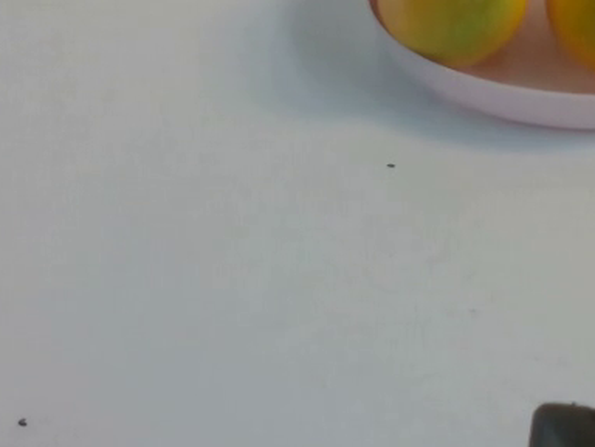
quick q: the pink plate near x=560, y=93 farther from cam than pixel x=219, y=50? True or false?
false
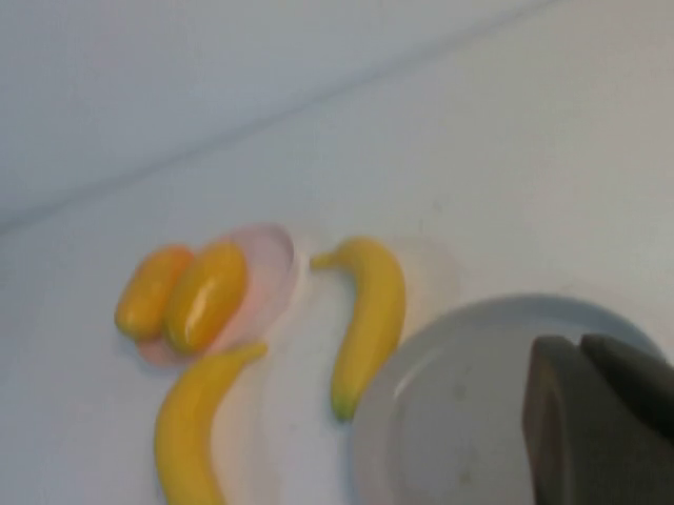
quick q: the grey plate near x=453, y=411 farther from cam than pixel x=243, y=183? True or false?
false
